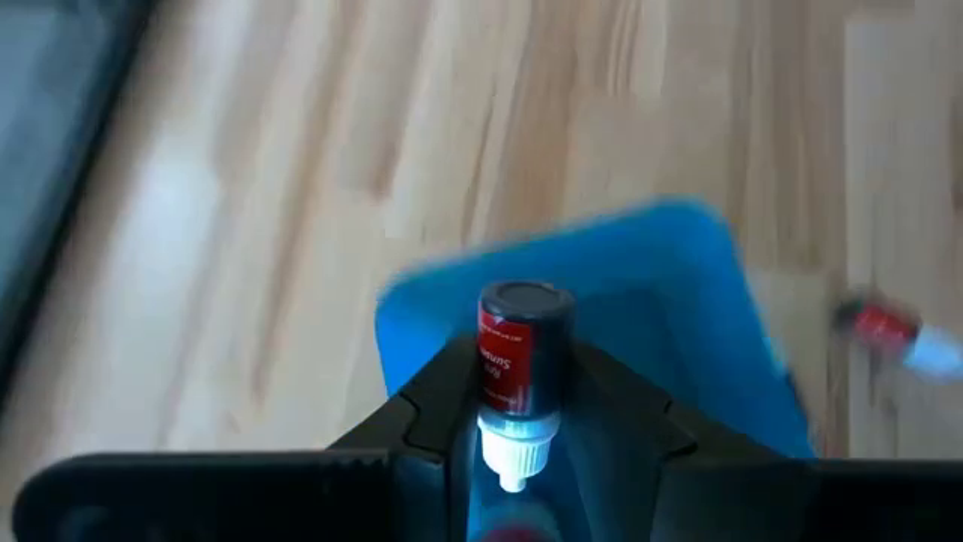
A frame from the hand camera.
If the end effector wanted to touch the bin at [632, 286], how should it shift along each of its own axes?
Right 5.7 centimeters, then down 2.6 centimeters, then forward 11.1 centimeters.
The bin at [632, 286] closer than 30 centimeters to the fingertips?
Yes.
